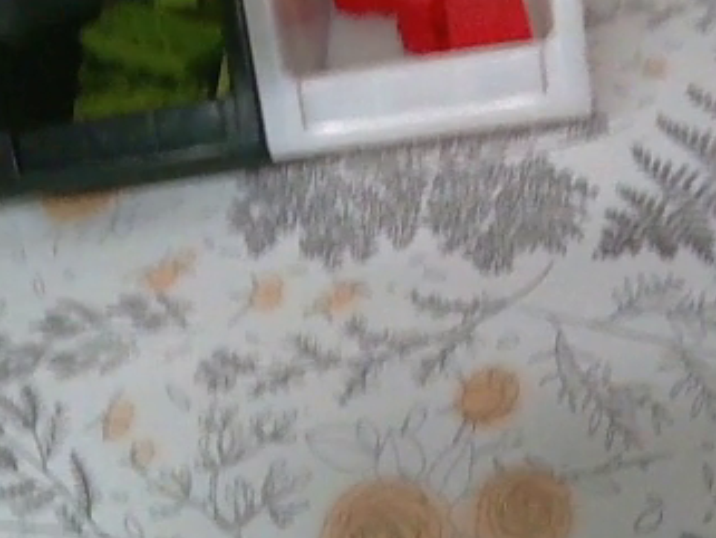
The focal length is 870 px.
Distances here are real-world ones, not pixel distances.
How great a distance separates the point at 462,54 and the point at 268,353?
0.420 feet

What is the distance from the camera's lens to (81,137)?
1.119 feet

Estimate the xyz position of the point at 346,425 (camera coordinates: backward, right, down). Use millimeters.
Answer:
(-287, -4, 50)

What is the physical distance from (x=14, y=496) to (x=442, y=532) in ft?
0.48

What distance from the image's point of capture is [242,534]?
274 mm

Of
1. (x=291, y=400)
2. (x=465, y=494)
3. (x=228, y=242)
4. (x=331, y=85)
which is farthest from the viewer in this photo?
(x=228, y=242)

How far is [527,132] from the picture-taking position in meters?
0.35

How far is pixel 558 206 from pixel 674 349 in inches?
2.76

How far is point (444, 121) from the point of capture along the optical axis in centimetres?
31.7

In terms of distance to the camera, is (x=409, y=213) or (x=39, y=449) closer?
(x=39, y=449)

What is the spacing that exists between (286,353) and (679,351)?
13.0 cm

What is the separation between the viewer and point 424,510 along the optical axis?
264 mm

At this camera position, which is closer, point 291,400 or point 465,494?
point 465,494

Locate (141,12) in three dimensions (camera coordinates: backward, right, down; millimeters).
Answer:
(-398, -102, -120)

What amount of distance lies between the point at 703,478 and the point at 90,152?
9.69 inches

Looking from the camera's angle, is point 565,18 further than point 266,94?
No

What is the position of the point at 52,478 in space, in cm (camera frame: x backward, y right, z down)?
(-30.2, -10.5, 7.1)

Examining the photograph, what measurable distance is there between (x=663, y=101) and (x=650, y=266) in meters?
0.08

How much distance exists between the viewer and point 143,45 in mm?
384

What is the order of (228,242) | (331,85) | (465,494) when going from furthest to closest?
1. (228,242)
2. (331,85)
3. (465,494)

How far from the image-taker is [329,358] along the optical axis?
1.000ft

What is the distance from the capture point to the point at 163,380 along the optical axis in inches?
12.42

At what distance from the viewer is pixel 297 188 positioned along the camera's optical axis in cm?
35.8
